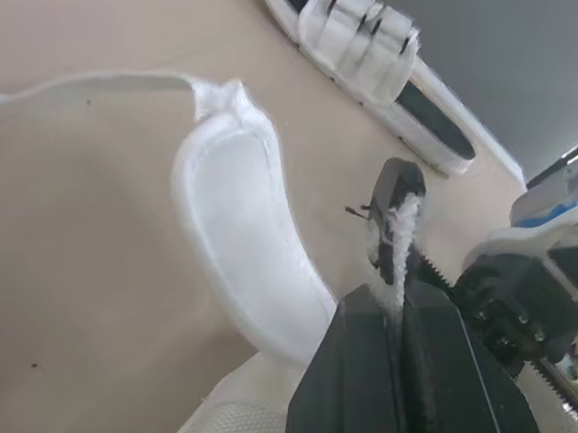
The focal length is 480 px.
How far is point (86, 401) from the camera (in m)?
0.14
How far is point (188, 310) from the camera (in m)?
0.18
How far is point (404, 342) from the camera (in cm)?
7.3
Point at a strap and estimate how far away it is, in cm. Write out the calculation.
Pixel: (354, 35)
Edge pixels: (302, 10), (410, 72)
Apparent size = sqrt((410 - 302)**2 + (72 - 10)**2) = 125 px
Actual size ~ 10.3 cm
Distance from the camera = focal length * actual size / apparent size = 480 * 10.3 / 125 = 39.6 cm
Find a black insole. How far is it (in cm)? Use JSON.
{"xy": [413, 101], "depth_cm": 45.4}
